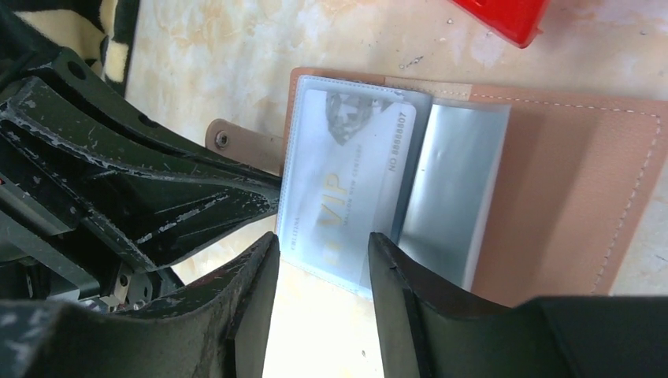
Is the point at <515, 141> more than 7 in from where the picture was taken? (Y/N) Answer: N.
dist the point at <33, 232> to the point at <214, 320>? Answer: 112 mm.
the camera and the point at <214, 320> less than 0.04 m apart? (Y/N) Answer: N.
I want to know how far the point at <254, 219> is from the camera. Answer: 187 mm.
